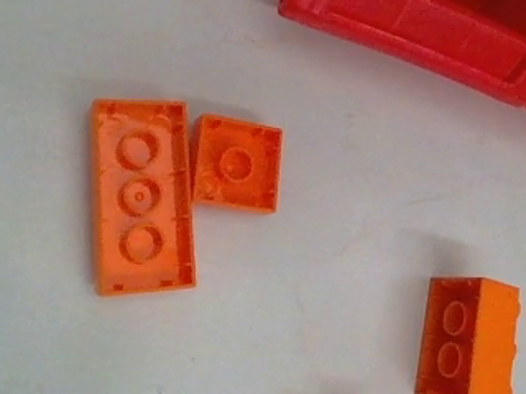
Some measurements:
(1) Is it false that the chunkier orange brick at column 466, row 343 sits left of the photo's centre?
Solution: yes
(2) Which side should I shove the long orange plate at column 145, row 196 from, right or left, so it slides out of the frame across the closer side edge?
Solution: right
